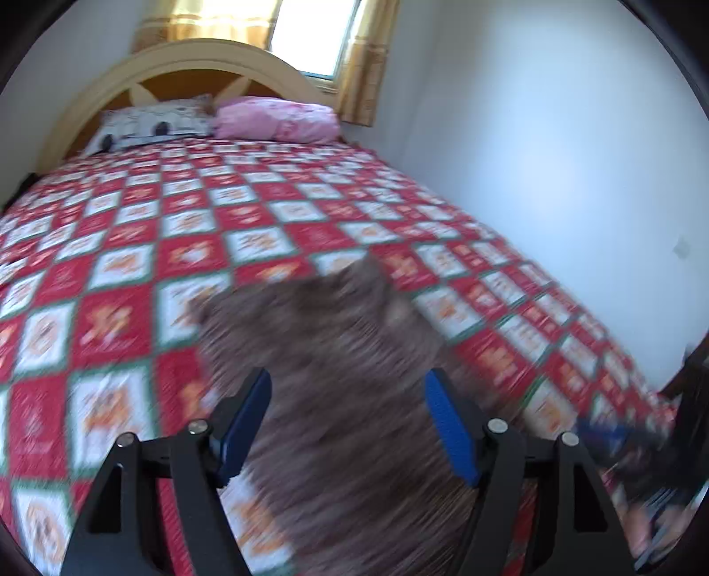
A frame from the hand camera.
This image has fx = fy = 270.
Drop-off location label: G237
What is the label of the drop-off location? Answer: The drop-off location label is G237.
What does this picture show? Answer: It shows a gripper in front of a brown piece of fabric on a bed with a red and white checked cover.
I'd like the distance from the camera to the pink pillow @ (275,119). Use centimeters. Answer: about 94.2 cm
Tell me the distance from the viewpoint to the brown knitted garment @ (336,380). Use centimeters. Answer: about 22.0 cm
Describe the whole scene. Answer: A bed with a rounded headboard is covered in a red and white checked bedspread, with two pillows at the far end below a curtained window. A brown, fuzzy-looking piece of fabric lies on the near part of the bed, behind two black gripper fingers with blue pads. A pale wall rises on the right, and something dark and blurry is at the right edge.
